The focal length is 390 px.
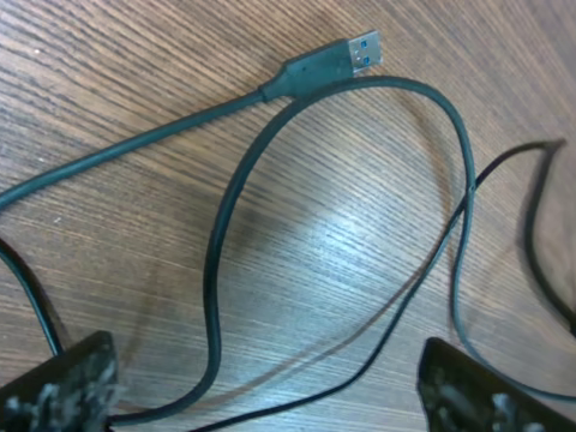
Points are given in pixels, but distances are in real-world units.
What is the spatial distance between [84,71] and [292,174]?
0.280 ft

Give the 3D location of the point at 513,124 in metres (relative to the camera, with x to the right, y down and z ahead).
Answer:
(0.130, -0.053, 0.228)

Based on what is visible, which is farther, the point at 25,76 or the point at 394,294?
the point at 394,294

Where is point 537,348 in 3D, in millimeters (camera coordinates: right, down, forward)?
(209, 111, 331)

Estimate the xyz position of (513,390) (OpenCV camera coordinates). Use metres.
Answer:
(0.039, 0.030, 0.068)

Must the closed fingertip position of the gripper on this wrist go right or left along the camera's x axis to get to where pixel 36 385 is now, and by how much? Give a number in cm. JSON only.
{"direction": "left", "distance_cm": 3.8}

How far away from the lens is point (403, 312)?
231 millimetres

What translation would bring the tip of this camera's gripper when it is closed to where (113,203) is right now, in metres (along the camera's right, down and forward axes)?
(-0.057, -0.038, 0.039)

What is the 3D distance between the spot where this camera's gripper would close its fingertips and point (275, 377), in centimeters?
11.2

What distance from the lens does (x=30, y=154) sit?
4.64 inches

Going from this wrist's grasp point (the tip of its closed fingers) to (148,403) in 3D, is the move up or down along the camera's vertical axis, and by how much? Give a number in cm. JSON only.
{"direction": "down", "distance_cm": 4.7}

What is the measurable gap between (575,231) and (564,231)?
16 mm

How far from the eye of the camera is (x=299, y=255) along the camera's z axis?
180mm

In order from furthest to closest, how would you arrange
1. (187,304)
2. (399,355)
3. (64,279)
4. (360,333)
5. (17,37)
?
(399,355), (360,333), (187,304), (64,279), (17,37)

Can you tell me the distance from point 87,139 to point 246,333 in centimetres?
10.7

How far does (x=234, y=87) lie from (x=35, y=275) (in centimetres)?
9.6

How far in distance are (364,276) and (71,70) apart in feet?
0.520

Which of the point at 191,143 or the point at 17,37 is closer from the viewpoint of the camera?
the point at 17,37

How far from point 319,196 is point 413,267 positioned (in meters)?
0.083

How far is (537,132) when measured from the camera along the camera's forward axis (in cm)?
24.1

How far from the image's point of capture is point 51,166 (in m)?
0.121

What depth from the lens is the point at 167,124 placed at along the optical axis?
0.134 m

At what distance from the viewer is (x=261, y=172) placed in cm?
15.8

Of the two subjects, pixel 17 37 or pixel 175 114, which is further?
pixel 175 114

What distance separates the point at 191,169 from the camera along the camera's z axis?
144 millimetres

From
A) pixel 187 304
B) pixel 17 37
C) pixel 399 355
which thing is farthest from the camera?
pixel 399 355

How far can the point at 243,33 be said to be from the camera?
13.9 centimetres
